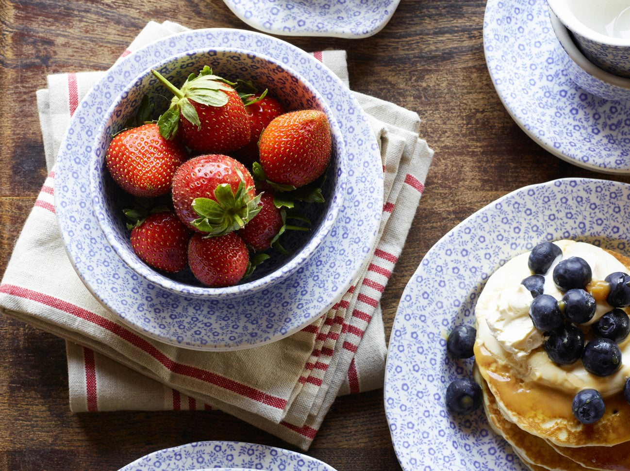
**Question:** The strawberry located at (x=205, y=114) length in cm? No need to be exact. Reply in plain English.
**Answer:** The real-world length of the strawberry located at (x=205, y=114) comes to approximately 6 cm.

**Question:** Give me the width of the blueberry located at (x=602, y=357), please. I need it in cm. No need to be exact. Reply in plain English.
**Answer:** Edge to edge, the blueberry located at (x=602, y=357) spans 2 cm.

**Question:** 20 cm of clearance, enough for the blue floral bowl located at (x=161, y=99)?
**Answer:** yep

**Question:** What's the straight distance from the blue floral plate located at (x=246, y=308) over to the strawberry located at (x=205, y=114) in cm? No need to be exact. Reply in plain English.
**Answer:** The blue floral plate located at (x=246, y=308) and the strawberry located at (x=205, y=114) are 11 cm apart.

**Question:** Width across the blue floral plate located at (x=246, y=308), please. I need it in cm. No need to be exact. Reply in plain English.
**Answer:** The width across the blue floral plate located at (x=246, y=308) works out to 17 cm.

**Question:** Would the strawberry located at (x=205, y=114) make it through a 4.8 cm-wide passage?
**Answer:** yep

